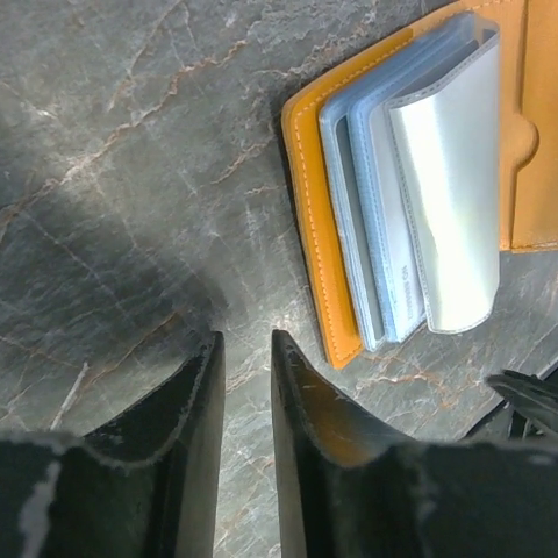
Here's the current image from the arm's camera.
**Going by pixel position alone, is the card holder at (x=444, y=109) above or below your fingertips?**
Above

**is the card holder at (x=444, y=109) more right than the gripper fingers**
Yes

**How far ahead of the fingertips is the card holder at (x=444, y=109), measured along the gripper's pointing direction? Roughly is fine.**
4 cm

